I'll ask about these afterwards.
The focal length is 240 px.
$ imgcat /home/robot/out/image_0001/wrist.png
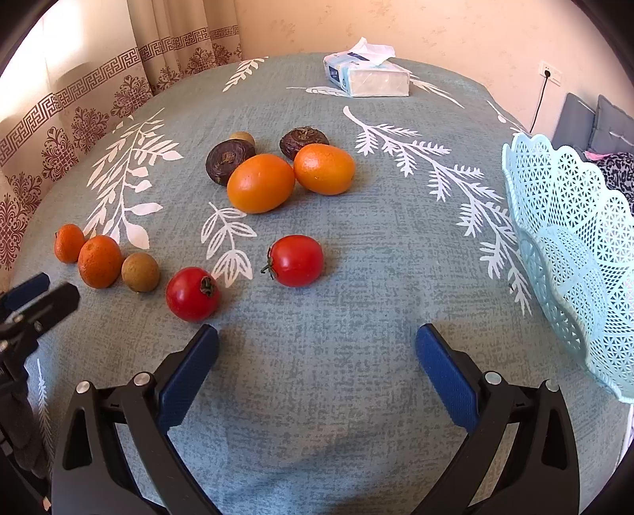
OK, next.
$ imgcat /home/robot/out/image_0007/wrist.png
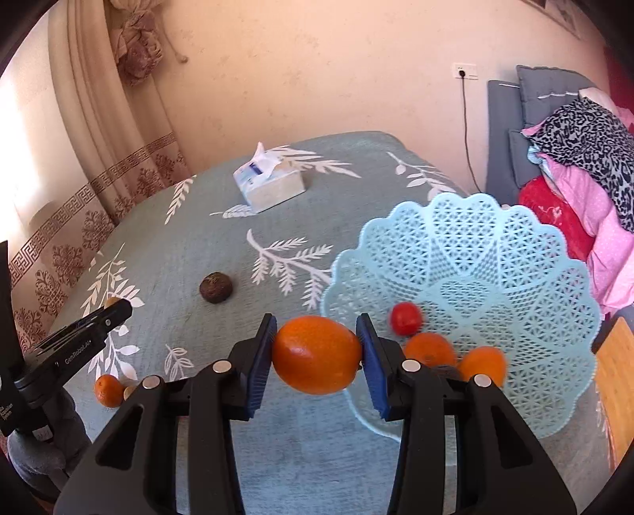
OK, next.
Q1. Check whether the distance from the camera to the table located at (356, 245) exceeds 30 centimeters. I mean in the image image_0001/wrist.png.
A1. no

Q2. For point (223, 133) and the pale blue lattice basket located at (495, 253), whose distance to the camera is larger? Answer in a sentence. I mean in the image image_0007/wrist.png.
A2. Of the pair point (223, 133) and the pale blue lattice basket located at (495, 253), the one farther out is point (223, 133).

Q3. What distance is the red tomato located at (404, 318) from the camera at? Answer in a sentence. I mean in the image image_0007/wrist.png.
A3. The red tomato located at (404, 318) is at a depth of 17.0 centimeters.

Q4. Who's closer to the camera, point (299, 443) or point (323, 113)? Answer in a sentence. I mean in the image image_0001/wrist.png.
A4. Comparing how far point (299, 443) and point (323, 113) are from the camera, the nearer is point (299, 443).

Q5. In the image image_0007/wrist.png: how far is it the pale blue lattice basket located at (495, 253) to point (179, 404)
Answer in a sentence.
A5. The real-world distance between the pale blue lattice basket located at (495, 253) and point (179, 404) is approximately 25.3 centimeters.

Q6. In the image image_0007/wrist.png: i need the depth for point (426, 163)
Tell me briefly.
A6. The camera is separated from point (426, 163) by 38.6 centimeters.

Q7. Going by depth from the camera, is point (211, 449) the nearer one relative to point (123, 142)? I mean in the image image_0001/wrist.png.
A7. yes

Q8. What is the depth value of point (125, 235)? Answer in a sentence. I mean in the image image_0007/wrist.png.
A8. Relative to the camera, point (125, 235) sits at a depth of 47.5 centimeters.

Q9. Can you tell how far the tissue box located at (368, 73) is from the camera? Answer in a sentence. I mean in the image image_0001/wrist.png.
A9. The tissue box located at (368, 73) sits 24.1 centimeters from the camera.

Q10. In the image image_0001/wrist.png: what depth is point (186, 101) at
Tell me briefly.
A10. The image puts point (186, 101) at a depth of 33.5 centimeters.

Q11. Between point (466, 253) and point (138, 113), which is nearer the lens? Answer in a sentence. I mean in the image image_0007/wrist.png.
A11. Of the two, point (138, 113) and point (466, 253), the one nearest the camera is point (466, 253).

